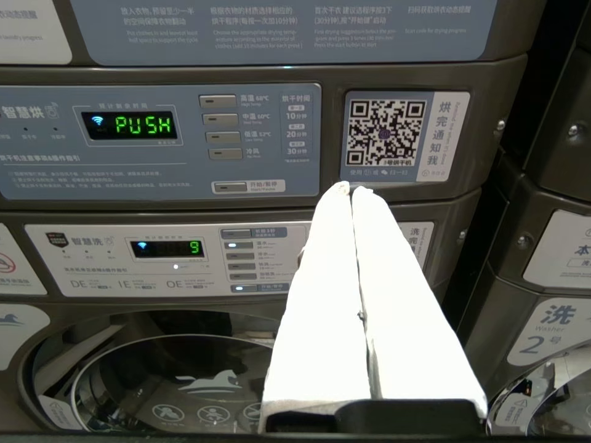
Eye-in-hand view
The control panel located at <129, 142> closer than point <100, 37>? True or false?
False
